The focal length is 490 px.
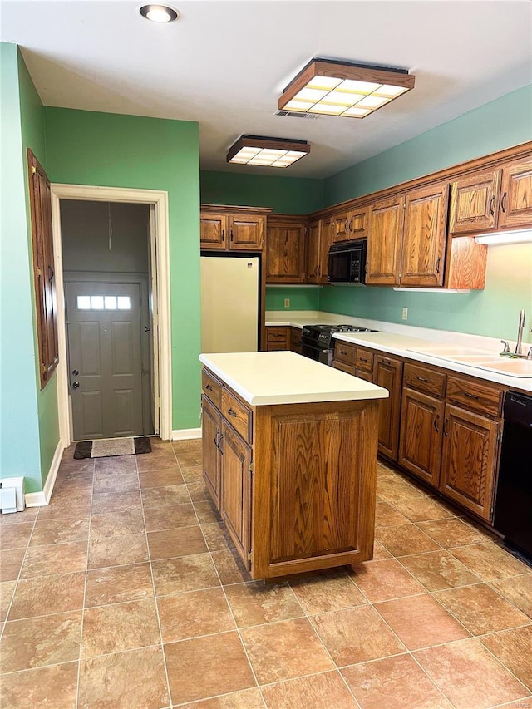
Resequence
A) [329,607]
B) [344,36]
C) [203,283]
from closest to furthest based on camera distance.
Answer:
[329,607], [344,36], [203,283]

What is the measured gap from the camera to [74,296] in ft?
17.5

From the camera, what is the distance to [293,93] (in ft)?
9.80

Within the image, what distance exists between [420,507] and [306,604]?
49.0 inches

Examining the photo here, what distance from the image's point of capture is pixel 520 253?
10.4 feet

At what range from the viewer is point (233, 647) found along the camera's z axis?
1867 millimetres

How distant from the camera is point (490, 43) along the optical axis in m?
2.59

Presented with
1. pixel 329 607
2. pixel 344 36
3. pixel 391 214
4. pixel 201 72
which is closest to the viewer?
pixel 329 607

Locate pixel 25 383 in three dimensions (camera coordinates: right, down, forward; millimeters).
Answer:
(-1440, 174, 2926)

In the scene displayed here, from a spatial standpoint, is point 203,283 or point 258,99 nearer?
point 258,99

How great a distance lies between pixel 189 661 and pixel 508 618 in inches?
51.8

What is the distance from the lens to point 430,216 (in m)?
3.56

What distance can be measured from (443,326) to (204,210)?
2582 millimetres

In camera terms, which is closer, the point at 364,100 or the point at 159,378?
the point at 364,100

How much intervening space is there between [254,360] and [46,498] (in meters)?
1.58

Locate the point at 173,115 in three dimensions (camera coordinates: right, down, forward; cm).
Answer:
(-72, -187, 382)

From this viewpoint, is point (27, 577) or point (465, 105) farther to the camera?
point (465, 105)

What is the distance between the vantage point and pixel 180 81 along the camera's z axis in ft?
10.3

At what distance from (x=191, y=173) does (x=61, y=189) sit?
1.03 meters

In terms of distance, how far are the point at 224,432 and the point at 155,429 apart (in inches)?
89.0

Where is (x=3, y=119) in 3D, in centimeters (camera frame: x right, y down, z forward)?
(-145, -130, 270)

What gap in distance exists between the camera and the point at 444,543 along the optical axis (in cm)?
265

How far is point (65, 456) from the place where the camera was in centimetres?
387
